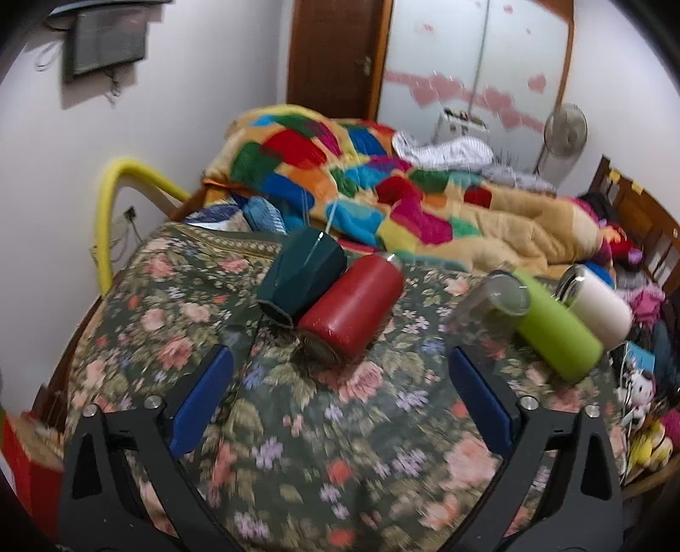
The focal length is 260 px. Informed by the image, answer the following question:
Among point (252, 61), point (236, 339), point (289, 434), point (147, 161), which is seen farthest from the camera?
point (252, 61)

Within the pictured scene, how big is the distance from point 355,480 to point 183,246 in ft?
1.55

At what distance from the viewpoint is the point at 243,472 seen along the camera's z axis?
15.7 centimetres

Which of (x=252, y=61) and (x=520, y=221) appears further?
(x=252, y=61)

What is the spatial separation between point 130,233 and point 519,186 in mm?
1598

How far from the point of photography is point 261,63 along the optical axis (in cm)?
167.2

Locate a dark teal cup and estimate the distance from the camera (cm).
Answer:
(302, 272), 23.7 cm

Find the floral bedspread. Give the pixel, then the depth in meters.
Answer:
[340, 425], 0.198 meters

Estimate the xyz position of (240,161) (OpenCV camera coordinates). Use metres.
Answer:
(-0.268, -0.298, 0.617)

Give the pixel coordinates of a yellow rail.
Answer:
(104, 212)

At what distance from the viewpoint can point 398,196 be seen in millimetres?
609

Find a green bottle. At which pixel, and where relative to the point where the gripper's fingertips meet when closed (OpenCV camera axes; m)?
(557,327), offset (0.243, 0.026, 0.084)

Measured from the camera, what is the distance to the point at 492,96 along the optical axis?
4.714ft

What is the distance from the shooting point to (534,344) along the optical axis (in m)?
0.24

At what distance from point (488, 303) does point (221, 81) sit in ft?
6.43

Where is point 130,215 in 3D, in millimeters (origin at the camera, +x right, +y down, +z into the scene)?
(-998, -277, 916)

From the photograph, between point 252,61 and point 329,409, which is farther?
point 252,61

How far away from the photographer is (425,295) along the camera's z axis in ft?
0.99

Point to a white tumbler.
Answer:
[599,308]

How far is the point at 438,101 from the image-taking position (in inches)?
63.08

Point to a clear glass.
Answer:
(493, 308)

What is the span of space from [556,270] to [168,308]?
838 mm

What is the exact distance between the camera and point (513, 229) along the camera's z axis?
567 mm
